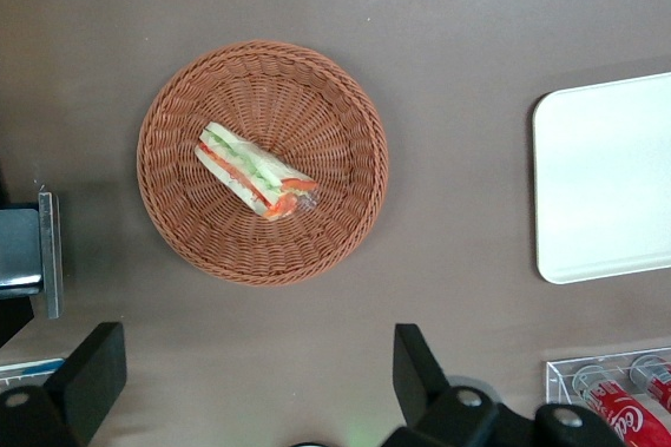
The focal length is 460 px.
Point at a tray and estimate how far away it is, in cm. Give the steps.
Location: (605, 179)
Edges: (601, 84), (601, 277)
Span in the image = 277 − 84 = 193 px
Actual span ≈ 26.6 cm
Distance from the camera = focal length × actual span ÷ span in the image = 460 × 26.6 ÷ 193 = 63.4 cm
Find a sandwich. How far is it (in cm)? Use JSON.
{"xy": [255, 171], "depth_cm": 48.7}
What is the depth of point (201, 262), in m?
0.562
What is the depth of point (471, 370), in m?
0.672
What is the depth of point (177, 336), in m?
0.652
